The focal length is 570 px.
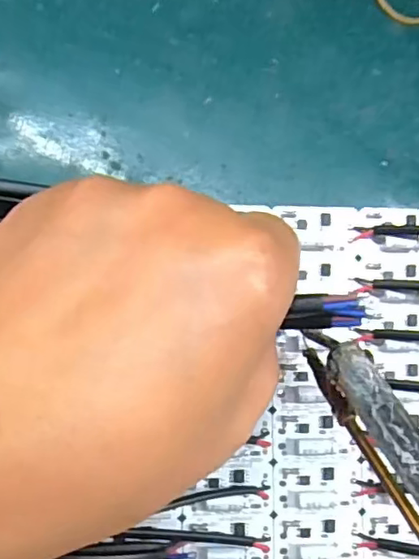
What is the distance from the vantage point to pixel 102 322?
0.12 metres

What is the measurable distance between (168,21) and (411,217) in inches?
4.87

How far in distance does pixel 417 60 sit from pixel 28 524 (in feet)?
0.75

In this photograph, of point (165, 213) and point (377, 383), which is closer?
point (165, 213)

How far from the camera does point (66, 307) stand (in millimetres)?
126

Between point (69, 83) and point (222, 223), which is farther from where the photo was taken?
point (69, 83)

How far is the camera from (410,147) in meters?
0.24

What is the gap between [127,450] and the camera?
0.12 m

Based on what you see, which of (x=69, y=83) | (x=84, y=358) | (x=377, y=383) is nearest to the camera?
(x=84, y=358)

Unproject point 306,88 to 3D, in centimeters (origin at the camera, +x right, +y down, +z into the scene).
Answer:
(3.9, -7.7, 24.0)

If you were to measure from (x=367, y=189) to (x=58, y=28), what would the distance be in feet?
0.45

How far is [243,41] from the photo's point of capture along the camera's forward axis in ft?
0.79

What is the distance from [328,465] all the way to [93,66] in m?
0.18

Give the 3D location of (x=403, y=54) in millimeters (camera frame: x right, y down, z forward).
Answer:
(81, -93, 247)

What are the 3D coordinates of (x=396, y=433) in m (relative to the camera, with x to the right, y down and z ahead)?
(0.054, 0.044, 0.163)

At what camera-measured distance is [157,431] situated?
4.81 inches

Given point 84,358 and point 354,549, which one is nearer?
point 84,358

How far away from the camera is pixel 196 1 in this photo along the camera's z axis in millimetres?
240

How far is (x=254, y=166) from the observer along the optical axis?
23.2 cm

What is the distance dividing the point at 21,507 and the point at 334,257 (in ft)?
0.51

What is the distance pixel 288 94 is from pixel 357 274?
0.08 metres

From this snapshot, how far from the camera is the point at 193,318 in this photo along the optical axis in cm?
12.5

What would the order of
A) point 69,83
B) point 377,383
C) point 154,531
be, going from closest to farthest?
1. point 377,383
2. point 154,531
3. point 69,83
